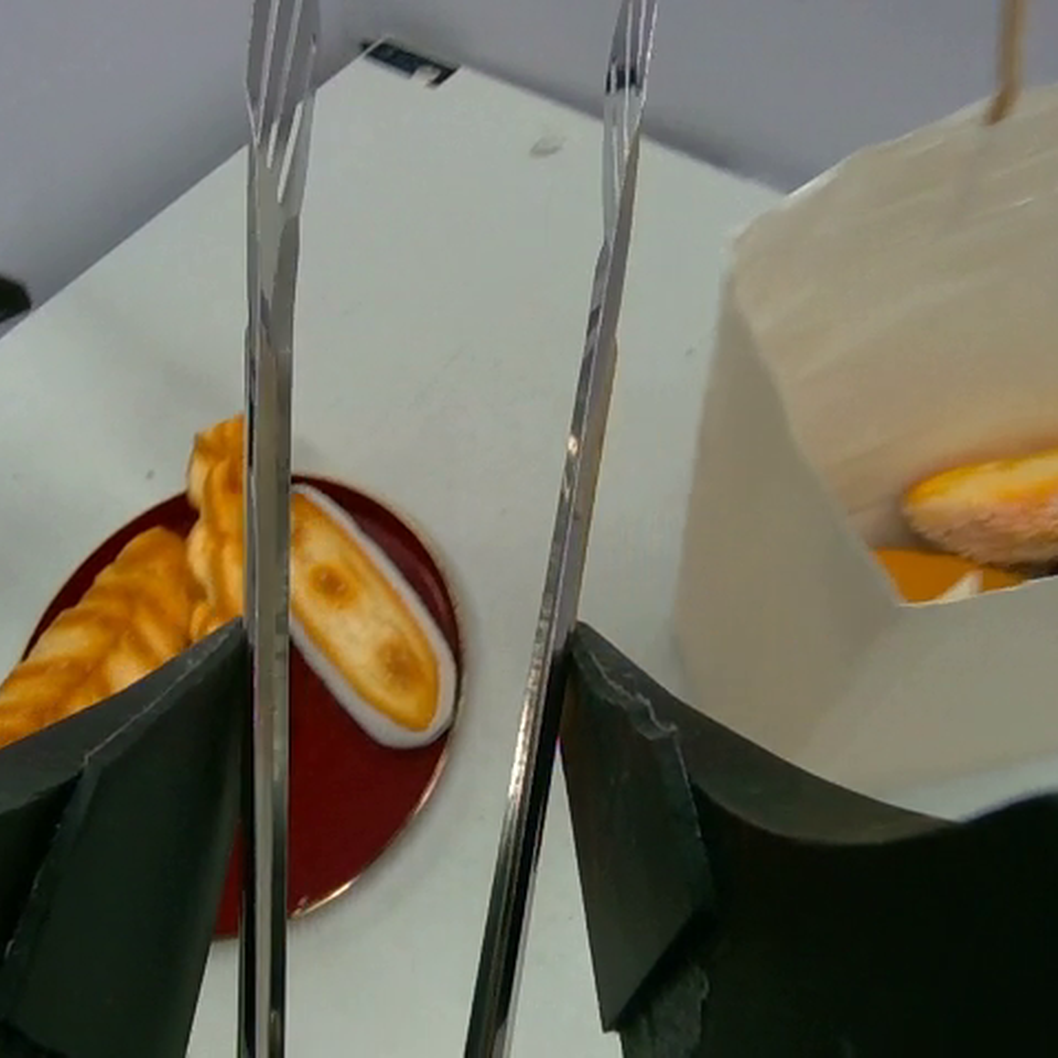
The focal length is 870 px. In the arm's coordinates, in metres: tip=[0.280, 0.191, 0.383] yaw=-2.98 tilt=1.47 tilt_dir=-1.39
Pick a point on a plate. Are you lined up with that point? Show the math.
Plate: pixel (360, 792)
Spot straight below the gripper: (564, 950)
Offset right in the image ≈ -0.112 m
Offset up in the image ≈ 0.085 m
Image right, in the arm's axes = (cos(yaw), sin(yaw)) = (cos(-2.98), sin(-2.98)) = (-0.987, -0.161)
Image up, in the arm's axes = (-sin(yaw), cos(yaw)) = (0.161, -0.987)
Move = offset right × image right + offset up × image up = -0.112 × (-0.987, -0.161) + 0.085 × (0.161, -0.987) = (0.124, -0.066) m
Goal = tip + move = (0.280, 0.191) + (0.124, -0.066) = (0.404, 0.125) m
Length of the move = √(0.124² + (-0.066)²) = 0.140 m
Lined up (within 0.02 m)? 0.140 ≥ 0.02, so no
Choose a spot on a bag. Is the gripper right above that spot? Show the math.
Bag: pixel (937, 309)
Spot straight below the gripper: (564, 950)
Offset right in the image ≈ 0.175 m
Offset up in the image ≈ 0.193 m
Image right, in the arm's axes = (cos(yaw), sin(yaw)) = (cos(-2.98), sin(-2.98)) = (-0.987, -0.161)
Image up, in the arm's axes = (-sin(yaw), cos(yaw)) = (0.161, -0.987)
Move = offset right × image right + offset up × image up = 0.175 × (-0.987, -0.161) + 0.193 × (0.161, -0.987) = (-0.142, -0.219) m
Goal = tip + move = (0.280, 0.191) + (-0.142, -0.219) = (0.138, -0.028) m
Length of the move = √((-0.142)² + (-0.219)²) = 0.261 m
Lined up (within 0.02 m)? 0.261 ≥ 0.02, so no
